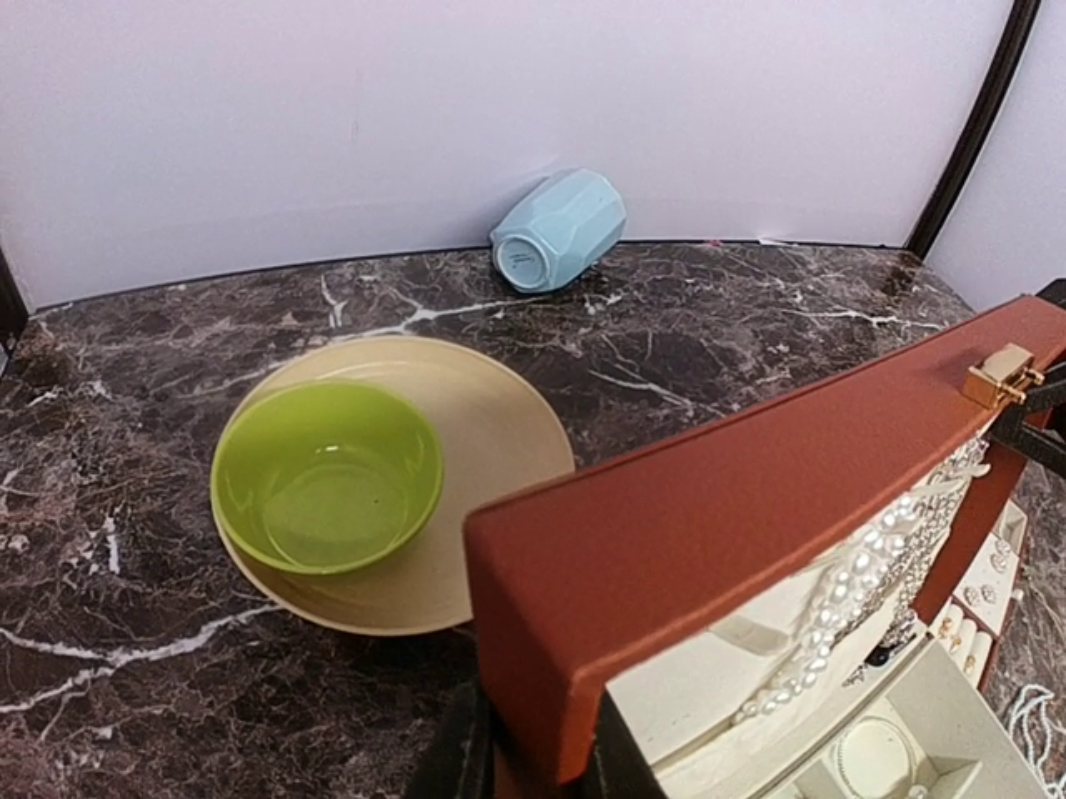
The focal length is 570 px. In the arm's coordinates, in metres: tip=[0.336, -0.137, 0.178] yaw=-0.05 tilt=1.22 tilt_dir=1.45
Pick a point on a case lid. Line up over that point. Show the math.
Case lid: at (612, 561)
Where the gripper would land: (532, 704)
Gap right in the image ≈ 0.002 m
Gap up in the image ≈ 0.004 m
Image right, in the arm's axes = (cos(yaw), sin(yaw)) = (cos(-0.05), sin(-0.05)) = (0.999, -0.050)
Image up, in the arm's axes = (-sin(yaw), cos(yaw)) = (0.050, 0.999)
Move = gap right * image right + gap up * image up = 0.002 * (0.999, -0.050) + 0.004 * (0.050, 0.999) = (0.002, 0.004) m
New position = tip + move = (0.336, -0.137) + (0.002, 0.004) = (0.338, -0.133) m
Length of the move = sqrt(0.002^2 + 0.004^2) = 0.004 m
Lined up to begin with (within 0.02 m)? 0.004 < 0.02, so yes
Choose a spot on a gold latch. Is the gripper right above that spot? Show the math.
Gold latch: at (1005, 373)
Where the gripper would land: (532, 704)
Gap right in the image ≈ 0.095 m
Gap up in the image ≈ 0.041 m
Image right, in the arm's axes = (cos(yaw), sin(yaw)) = (cos(-0.05), sin(-0.05)) = (0.999, -0.050)
Image up, in the arm's axes = (-sin(yaw), cos(yaw)) = (0.050, 0.999)
Move = gap right * image right + gap up * image up = 0.095 * (0.999, -0.050) + 0.041 * (0.050, 0.999) = (0.097, 0.036) m
New position = tip + move = (0.336, -0.137) + (0.097, 0.036) = (0.433, -0.101) m
Length of the move = sqrt(0.097^2 + 0.036^2) = 0.103 m
Lined up (within 0.02 m)? 0.103 >= 0.02, so no
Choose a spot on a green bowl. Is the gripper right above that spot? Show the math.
Green bowl: at (327, 470)
Where the gripper would land: (532, 704)
Gap right in the image ≈ -0.085 m
Gap up in the image ≈ 0.158 m
Image right, in the arm's axes = (cos(yaw), sin(yaw)) = (cos(-0.05), sin(-0.05)) = (0.999, -0.050)
Image up, in the arm's axes = (-sin(yaw), cos(yaw)) = (0.050, 0.999)
Move = gap right * image right + gap up * image up = -0.085 * (0.999, -0.050) + 0.158 * (0.050, 0.999) = (-0.077, 0.162) m
New position = tip + move = (0.336, -0.137) + (-0.077, 0.162) = (0.259, 0.025) m
Length of the move = sqrt((-0.077)^2 + 0.162^2) = 0.179 m
Lined up (within 0.02 m)? 0.179 >= 0.02, so no
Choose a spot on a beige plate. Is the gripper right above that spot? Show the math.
Beige plate: at (505, 441)
Where the gripper would land: (532, 704)
Gap right in the image ≈ 0.013 m, after correcting for the viewing angle (in raw pixels, the point is left of the landing spot)
Gap up in the image ≈ 0.198 m
Image right, in the arm's axes = (cos(yaw), sin(yaw)) = (cos(-0.05), sin(-0.05)) = (0.999, -0.050)
Image up, in the arm's axes = (-sin(yaw), cos(yaw)) = (0.050, 0.999)
Move = gap right * image right + gap up * image up = 0.013 * (0.999, -0.050) + 0.198 * (0.050, 0.999) = (0.023, 0.197) m
New position = tip + move = (0.336, -0.137) + (0.023, 0.197) = (0.359, 0.060) m
Length of the move = sqrt(0.023^2 + 0.197^2) = 0.198 m
Lined up (within 0.02 m)? 0.198 >= 0.02, so no
